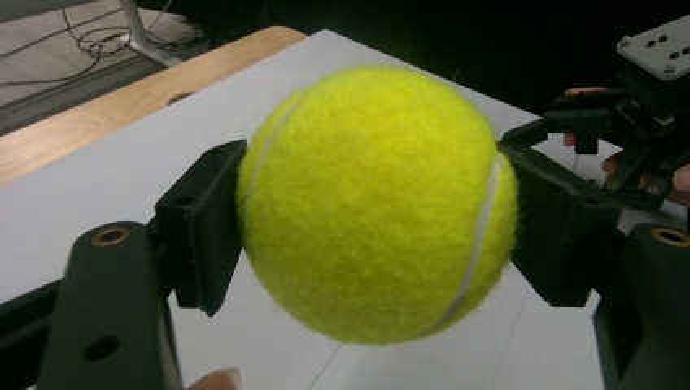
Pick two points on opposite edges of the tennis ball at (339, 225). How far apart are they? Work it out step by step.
Physical size ≈ 6.8 cm
Opposite edges: (253, 268), (496, 147)
Size in the image = √((496 - 253)² + (268 - 147)²) = 271 px
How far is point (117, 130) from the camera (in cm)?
35.2
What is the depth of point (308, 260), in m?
0.079
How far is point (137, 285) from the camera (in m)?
0.060
